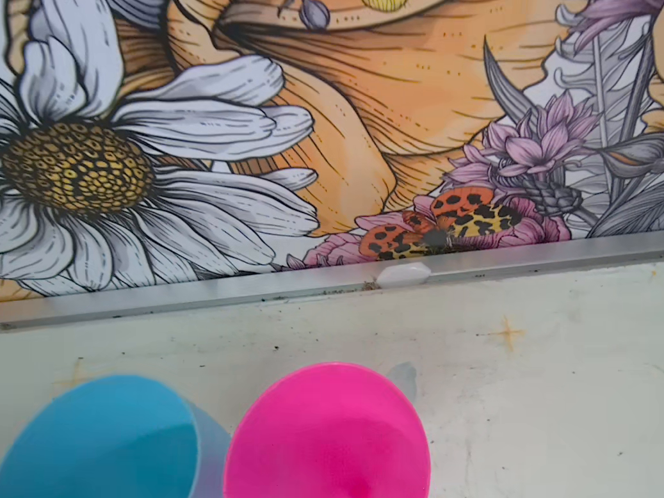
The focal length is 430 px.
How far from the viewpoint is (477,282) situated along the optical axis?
0.379m

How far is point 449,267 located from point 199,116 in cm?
23.8

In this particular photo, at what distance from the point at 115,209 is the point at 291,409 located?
0.819 feet

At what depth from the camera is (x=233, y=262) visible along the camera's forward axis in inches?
17.35

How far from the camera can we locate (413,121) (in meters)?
0.302

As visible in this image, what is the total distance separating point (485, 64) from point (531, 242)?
210 mm

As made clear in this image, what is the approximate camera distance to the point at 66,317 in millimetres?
459

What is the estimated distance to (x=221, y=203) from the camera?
0.371m

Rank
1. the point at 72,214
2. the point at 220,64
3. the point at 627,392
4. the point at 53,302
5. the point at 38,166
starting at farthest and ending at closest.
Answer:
the point at 53,302, the point at 72,214, the point at 38,166, the point at 627,392, the point at 220,64

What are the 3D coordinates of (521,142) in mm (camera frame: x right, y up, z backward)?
(143, 74, -311)

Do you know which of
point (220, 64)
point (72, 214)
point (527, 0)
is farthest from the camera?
point (72, 214)

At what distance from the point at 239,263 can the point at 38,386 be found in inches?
7.48

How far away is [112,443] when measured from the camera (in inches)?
9.12

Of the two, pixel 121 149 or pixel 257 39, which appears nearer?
pixel 257 39

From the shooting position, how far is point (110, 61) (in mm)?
281

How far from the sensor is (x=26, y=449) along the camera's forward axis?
203mm

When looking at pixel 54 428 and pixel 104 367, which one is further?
pixel 104 367

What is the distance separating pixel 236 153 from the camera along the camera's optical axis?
0.330 meters

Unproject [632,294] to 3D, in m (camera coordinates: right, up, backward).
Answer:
(0.269, -0.037, -0.341)

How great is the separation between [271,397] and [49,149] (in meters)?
0.243

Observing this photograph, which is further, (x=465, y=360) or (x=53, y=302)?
(x=53, y=302)

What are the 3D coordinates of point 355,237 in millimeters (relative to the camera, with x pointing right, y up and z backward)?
(25, 8, -407)

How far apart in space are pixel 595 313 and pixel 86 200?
42.1 centimetres
